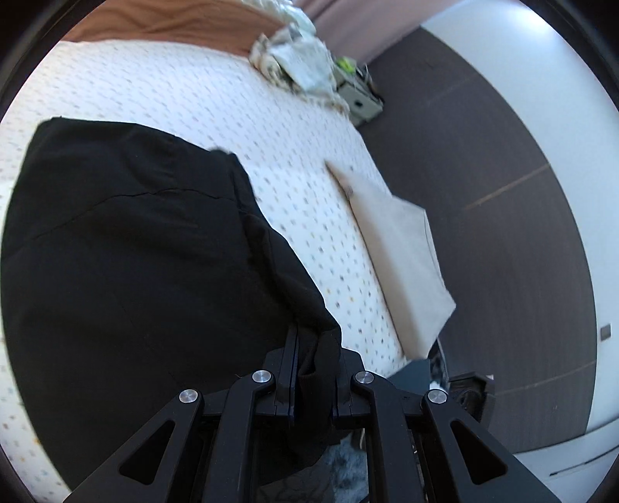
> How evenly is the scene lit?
Unevenly, with bright and shadowed areas
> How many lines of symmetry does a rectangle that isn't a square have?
Two lines
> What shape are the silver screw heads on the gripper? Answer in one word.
Round
> Let me know the depth of the large black garment at pixel (128, 247).
15.1 cm
> I'd like to know the distance between the beige folded cloth at pixel (402, 263) and the large black garment at pixel (128, 247).
45.6 cm
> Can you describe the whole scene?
A black gripper is holding part of a large piece of black fabric that lies on a white sheet with small spots. A pale folded item rests near the edge of the sheet, and more cloth and a few small items are at the far end. A dark floor and a pale wall are on the right, curved by the wide-angle lens.
